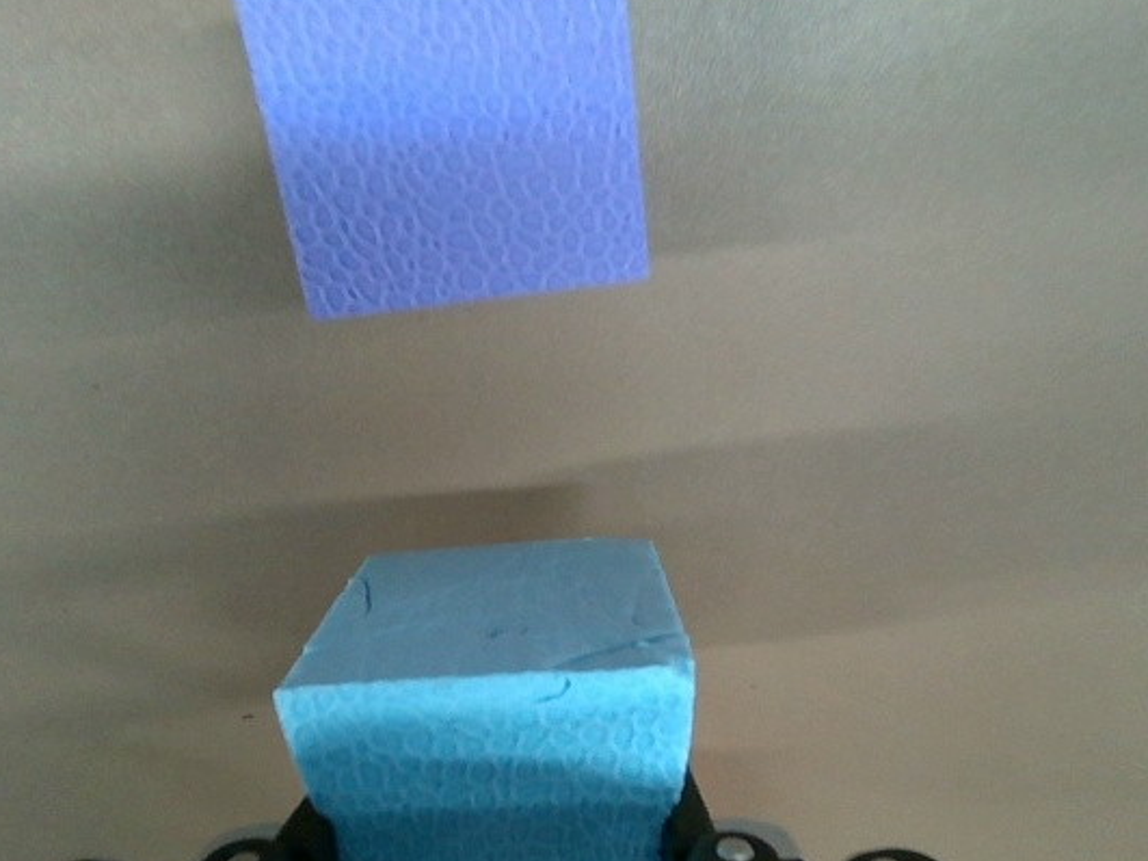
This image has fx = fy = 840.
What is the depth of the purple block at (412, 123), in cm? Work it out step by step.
Real span ~ 5.8 cm
Opposite edges: (266, 135), (637, 106)
Span in pixels = sqrt((637 - 266)**2 + (135 - 106)**2) = 372 px
Distance from the camera = focal length * real span / span in pixels = 840 * 5.8 / 372 = 13.1 cm
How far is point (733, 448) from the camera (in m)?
0.222
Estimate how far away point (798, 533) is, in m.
0.232
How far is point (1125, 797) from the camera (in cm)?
27.5
